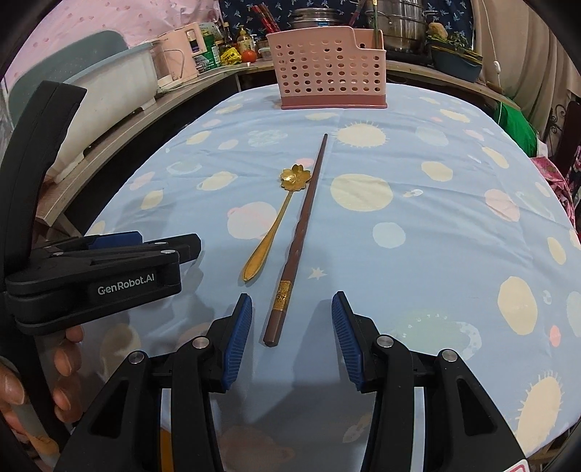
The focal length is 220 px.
Input: From where this photo was taken, how far away is the surface at (155,232)?
Output: It's 19.3 cm away.
Input: From where this photo was taken, how far away is the surface at (336,192)?
Output: It's 18.4 cm away.
Input: From where this photo was taken, how far away is the surface at (160,108)?
Output: It's 34.6 cm away.
Input: From where this photo was taken, how far away is the surface at (434,305)?
Output: It's 11.3 cm away.
Input: From where this photo was taken, how far away is the surface at (125,118)?
Output: It's 39.6 cm away.
